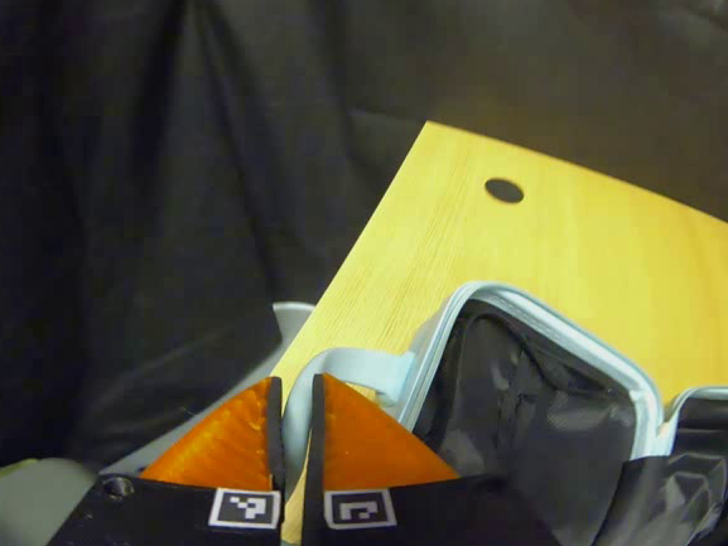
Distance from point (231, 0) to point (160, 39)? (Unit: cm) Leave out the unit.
13.1
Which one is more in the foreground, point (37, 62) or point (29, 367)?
point (37, 62)
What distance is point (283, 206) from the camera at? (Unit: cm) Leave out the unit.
76.8
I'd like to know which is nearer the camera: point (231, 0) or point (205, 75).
point (231, 0)
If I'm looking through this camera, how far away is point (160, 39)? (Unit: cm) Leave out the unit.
41.4
